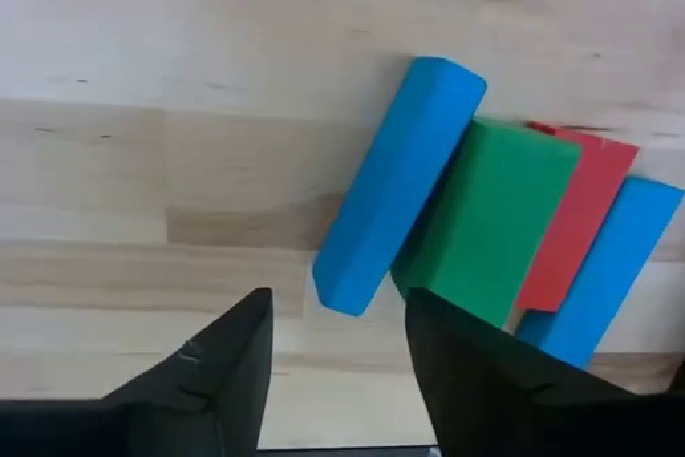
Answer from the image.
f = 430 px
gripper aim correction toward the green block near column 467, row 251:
35 mm to the right / 8 mm up
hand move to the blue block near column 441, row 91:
24 mm to the right / 52 mm up / 23 mm forward
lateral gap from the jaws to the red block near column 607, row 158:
79 mm to the right
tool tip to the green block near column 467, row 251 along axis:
19 mm
